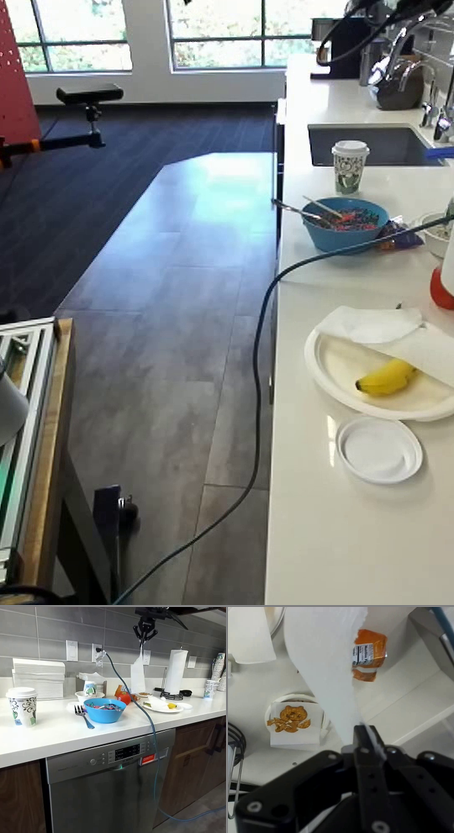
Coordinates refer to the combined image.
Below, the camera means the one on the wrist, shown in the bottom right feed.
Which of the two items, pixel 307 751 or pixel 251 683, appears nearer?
pixel 251 683

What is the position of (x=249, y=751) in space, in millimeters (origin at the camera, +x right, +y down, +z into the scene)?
(-243, 85, 592)

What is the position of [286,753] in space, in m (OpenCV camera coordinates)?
(-0.152, 0.093, 0.626)

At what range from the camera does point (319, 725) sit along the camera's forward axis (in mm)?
557

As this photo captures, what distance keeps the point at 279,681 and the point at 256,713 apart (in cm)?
10.3

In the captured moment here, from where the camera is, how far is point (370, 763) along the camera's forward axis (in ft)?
0.385

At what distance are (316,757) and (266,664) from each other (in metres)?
0.374

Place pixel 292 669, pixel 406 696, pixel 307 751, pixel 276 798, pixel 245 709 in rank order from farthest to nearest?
pixel 307 751 > pixel 406 696 > pixel 245 709 > pixel 292 669 > pixel 276 798

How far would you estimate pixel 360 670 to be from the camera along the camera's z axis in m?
0.420

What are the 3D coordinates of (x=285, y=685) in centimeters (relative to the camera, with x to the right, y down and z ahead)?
(-11.9, -7.5, 48.3)

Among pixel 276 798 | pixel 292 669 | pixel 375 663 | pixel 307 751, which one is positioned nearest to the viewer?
pixel 276 798

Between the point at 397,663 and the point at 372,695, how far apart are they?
3.54 inches

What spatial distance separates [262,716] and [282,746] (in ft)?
0.288

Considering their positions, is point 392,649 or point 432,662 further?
point 432,662

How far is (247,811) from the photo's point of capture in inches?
3.20

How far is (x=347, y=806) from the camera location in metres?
0.090

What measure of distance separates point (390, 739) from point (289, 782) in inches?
18.06

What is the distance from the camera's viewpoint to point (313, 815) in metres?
0.111

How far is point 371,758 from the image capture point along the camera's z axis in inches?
4.89

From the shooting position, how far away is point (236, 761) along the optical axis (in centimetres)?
55.2

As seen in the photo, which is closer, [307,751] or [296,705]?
[296,705]

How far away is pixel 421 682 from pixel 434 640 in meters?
0.162

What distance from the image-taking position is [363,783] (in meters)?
0.095
